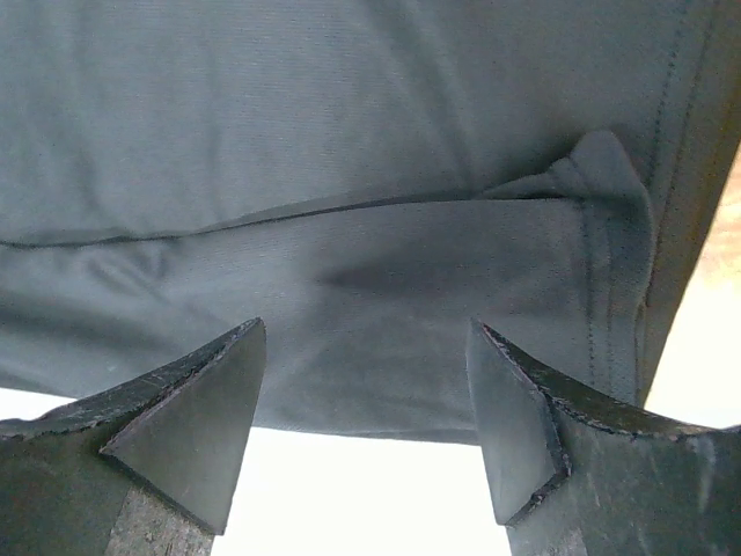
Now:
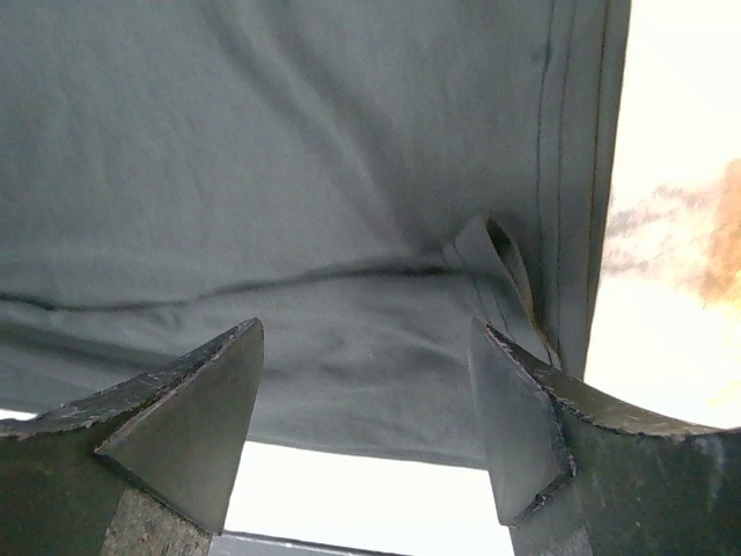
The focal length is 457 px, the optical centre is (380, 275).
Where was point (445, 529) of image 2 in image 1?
out of view
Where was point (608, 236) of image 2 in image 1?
hidden
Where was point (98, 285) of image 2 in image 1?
hidden
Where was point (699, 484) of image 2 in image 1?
on the gripper
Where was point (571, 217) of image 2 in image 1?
hidden
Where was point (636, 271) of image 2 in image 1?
hidden
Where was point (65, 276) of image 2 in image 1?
hidden
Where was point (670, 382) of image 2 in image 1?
hidden
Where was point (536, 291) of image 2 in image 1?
hidden
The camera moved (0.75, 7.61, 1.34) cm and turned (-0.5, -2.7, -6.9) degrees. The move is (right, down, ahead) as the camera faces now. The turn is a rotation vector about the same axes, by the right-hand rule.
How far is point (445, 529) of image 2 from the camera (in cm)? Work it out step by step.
In image 1: out of view, so can't triangulate
Depth by eye ≈ 25.0 cm
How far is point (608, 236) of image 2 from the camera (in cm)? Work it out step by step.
In image 1: hidden, so can't triangulate
Depth by eye ≈ 16.3 cm
